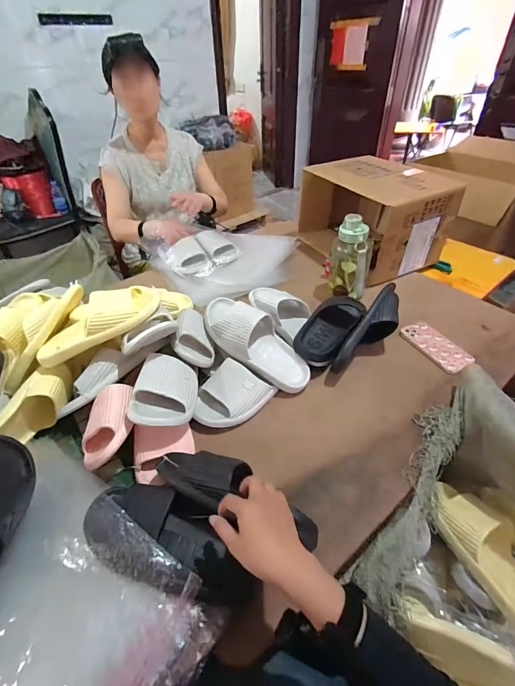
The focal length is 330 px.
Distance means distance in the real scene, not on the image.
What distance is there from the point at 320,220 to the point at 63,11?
1904mm

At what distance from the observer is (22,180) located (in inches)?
70.40

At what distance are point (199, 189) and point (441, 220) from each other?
85.8 centimetres

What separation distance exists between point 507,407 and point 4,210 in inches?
93.52

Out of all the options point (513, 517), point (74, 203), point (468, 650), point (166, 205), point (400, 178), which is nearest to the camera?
point (468, 650)

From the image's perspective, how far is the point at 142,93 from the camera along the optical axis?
1.045m

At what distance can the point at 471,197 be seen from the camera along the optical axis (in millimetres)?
1578

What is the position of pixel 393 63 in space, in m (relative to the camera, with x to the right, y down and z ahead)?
(0.880, -1.806, 2.127)

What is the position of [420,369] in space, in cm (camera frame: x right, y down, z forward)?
(35.4, 5.7, 71.5)

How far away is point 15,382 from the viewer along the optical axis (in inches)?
24.87

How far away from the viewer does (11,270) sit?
1.204 meters

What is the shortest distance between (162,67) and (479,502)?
2.717 metres

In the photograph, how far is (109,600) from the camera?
414 millimetres

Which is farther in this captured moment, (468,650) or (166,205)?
(166,205)

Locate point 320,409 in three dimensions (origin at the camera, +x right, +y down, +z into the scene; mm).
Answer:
(137, 145, 717)

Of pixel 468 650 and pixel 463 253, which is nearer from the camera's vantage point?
pixel 468 650

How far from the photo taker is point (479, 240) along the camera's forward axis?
1638 mm

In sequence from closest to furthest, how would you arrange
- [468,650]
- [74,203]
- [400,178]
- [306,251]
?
[468,650], [400,178], [306,251], [74,203]

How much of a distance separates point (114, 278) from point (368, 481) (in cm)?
107.0

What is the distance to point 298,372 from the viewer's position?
692 mm

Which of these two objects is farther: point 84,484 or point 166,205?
point 166,205

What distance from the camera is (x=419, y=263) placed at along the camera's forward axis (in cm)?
96.4

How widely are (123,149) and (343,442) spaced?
115.2cm
